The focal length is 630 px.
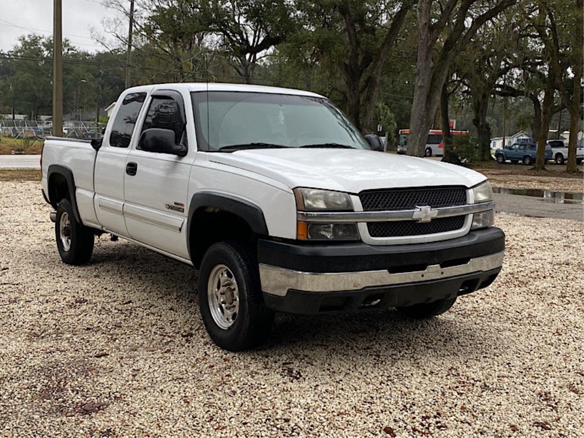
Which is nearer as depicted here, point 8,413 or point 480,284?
point 8,413

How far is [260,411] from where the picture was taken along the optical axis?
3594 mm

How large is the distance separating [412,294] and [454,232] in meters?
0.59

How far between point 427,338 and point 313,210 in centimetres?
173

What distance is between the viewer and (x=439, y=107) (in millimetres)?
43719

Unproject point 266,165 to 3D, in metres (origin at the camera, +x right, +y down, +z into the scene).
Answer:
(-0.17, -0.36, 4.23)

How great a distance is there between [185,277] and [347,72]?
22.9m

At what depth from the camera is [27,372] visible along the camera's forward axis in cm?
411

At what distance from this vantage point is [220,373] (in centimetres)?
412

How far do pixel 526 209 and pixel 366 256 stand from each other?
1212cm

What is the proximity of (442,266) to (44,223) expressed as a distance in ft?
26.7

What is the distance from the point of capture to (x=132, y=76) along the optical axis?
167ft

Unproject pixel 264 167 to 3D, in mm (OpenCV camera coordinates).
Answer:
(-182, -336, 4160)

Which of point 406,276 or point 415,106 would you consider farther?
point 415,106

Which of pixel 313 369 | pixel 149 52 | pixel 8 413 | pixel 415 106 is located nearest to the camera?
pixel 8 413

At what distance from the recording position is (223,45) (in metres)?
32.8

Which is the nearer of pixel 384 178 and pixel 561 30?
pixel 384 178

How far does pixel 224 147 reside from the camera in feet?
16.1

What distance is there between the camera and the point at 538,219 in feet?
41.1

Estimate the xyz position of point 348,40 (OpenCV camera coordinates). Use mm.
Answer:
(2427, -7700, 27328)

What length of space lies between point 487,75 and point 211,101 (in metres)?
37.6

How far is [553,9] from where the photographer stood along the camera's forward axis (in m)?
25.9

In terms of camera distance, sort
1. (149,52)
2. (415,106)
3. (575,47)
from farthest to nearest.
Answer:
(149,52) > (575,47) > (415,106)
